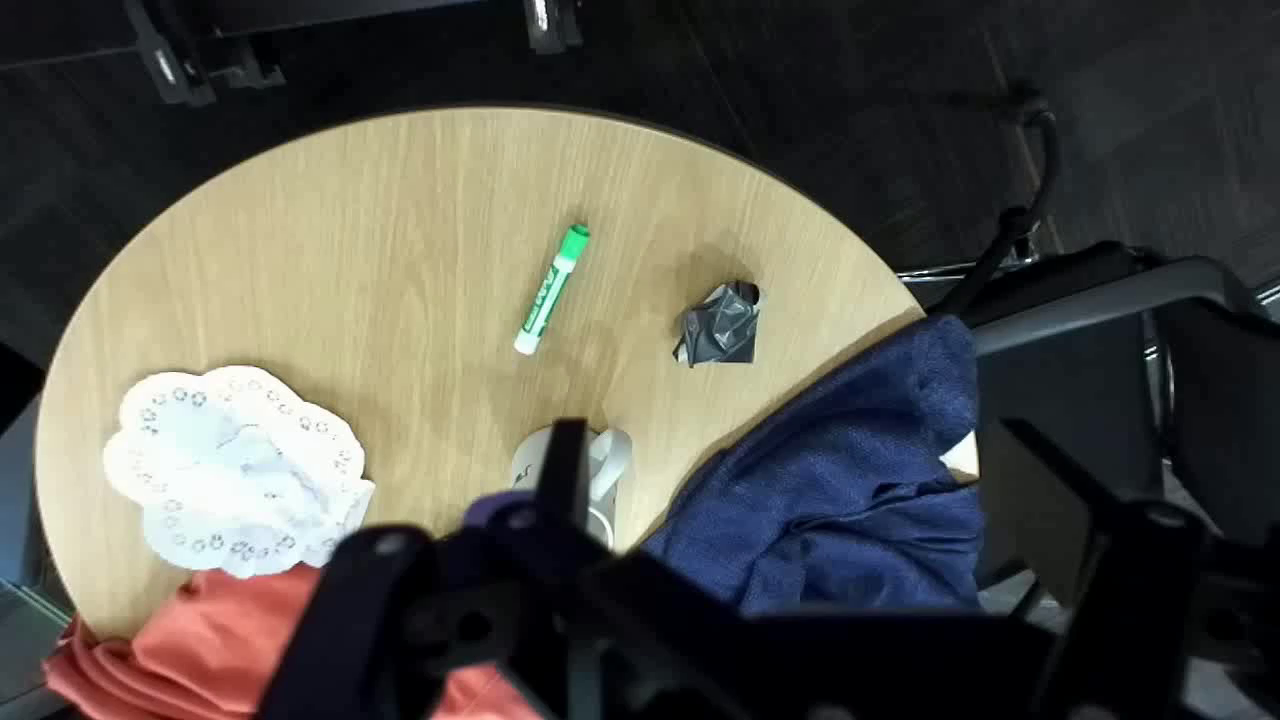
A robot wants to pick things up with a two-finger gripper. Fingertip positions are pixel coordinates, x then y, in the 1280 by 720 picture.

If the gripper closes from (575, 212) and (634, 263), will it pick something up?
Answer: No

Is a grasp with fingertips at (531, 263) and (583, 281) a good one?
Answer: Yes

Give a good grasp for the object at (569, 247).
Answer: [[528, 277], [571, 295]]

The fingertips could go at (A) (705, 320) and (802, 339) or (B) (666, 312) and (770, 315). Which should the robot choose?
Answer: B

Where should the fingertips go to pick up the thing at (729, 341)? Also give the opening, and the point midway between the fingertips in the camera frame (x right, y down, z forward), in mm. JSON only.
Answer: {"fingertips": [[672, 313], [759, 328]], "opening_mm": 78, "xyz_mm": [60, -36, 624]}

